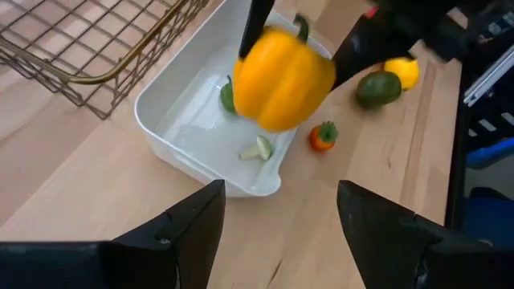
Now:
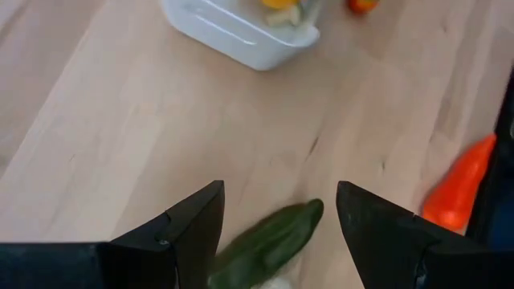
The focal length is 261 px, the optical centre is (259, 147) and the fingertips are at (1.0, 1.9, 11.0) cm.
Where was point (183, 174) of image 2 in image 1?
out of view
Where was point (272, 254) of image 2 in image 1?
out of view
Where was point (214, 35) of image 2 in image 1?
[192, 171]
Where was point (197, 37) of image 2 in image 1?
[176, 166]
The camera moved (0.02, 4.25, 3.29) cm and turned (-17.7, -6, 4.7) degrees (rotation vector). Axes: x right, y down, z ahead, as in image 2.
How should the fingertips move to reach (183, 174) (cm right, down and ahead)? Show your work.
Match in image 1: out of view, so can't triangulate
Depth by eye ≈ 24.2 cm
Right of the camera = (x − centre x) × depth ÷ focal length = (183 − 259) × 24.2 ÷ 261 = -7.0 cm
Down from the camera = (y − centre y) × depth ÷ focal length = (174 − 147) × 24.2 ÷ 261 = 2.5 cm
Offset = (right, down, depth) − fingertips = (-7.0, 2.5, 24.2) − (1.0, 1.9, 11.0) = (-8.0, 0.6, 13.2) cm
Is that point where the fingertips would close? no
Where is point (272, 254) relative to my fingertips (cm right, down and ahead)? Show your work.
Match in image 1: out of view, so can't triangulate
Depth by eye ≈ 23.6 cm
Right of the camera = (x − centre x) × depth ÷ focal length = (272 − 259) × 23.6 ÷ 261 = 1.2 cm
Down from the camera = (y − centre y) × depth ÷ focal length = (254 − 147) × 23.6 ÷ 261 = 9.7 cm
Offset = (right, down, depth) − fingertips = (1.2, 9.7, 23.6) − (1.0, 1.9, 11.0) = (0.2, 7.8, 12.6) cm
Is that point where the fingertips would close? no
